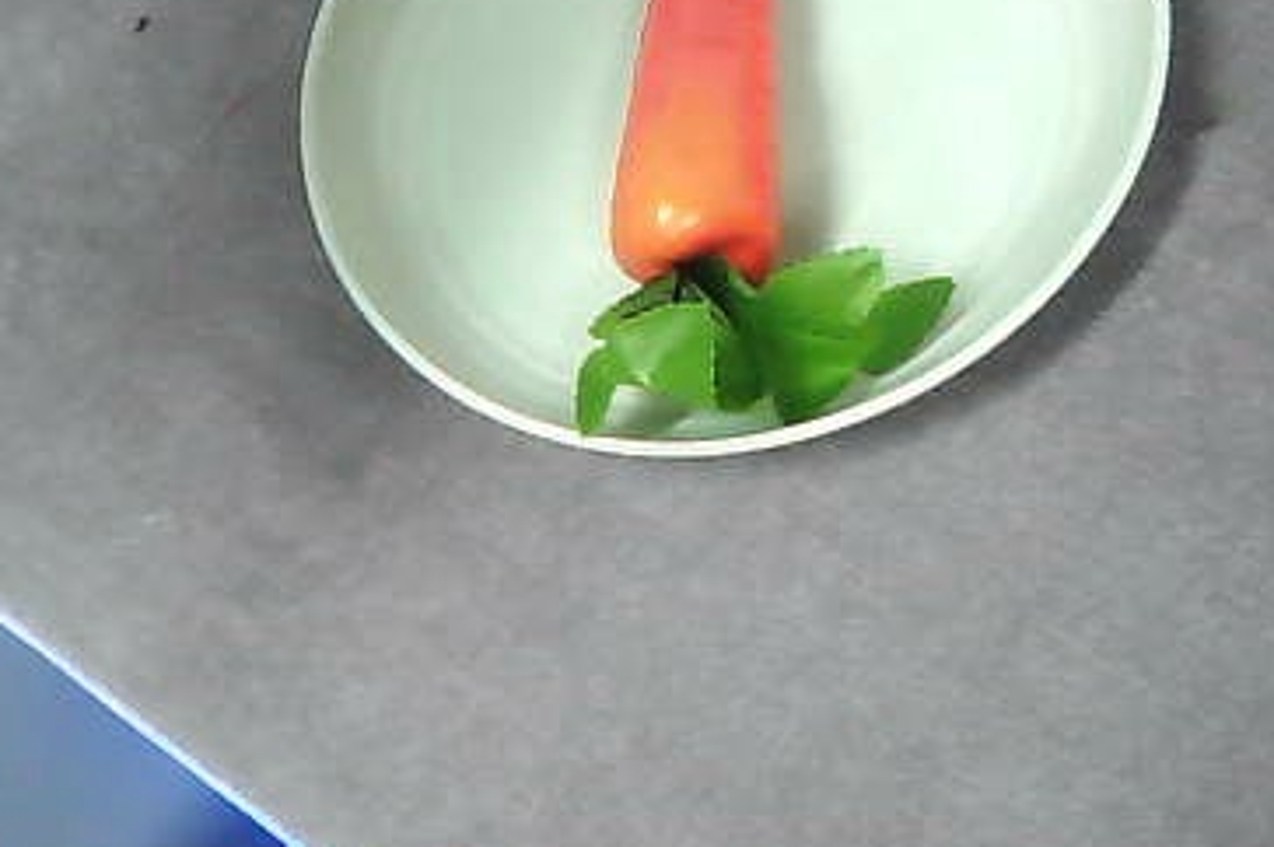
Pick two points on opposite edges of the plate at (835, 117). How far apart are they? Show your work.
True size ~ 19.9 cm
Edge pixels: (302, 117), (1156, 117)
Apparent size = 1156 - 302 = 854 px
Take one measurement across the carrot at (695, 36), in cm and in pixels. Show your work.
True size ~ 3.1 cm
Edge pixels: (642, 36), (775, 36)
Apparent size = 775 - 642 = 133 px
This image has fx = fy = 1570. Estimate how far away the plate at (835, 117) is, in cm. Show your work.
Distance = focal length * true size / apparent size = 1570 * 19.9 / 854 = 36.6 cm
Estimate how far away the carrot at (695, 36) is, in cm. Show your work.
Distance = focal length * true size / apparent size = 1570 * 3.1 / 133 = 36.6 cm
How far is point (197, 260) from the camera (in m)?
0.420
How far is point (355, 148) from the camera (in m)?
0.411
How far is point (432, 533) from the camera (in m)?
0.382
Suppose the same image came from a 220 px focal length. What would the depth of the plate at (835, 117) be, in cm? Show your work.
Distance = focal length * true size / apparent size = 220 * 19.9 / 854 = 5.1 cm
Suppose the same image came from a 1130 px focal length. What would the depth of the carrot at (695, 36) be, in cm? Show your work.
Distance = focal length * true size / apparent size = 1130 * 3.1 / 133 = 26.3 cm
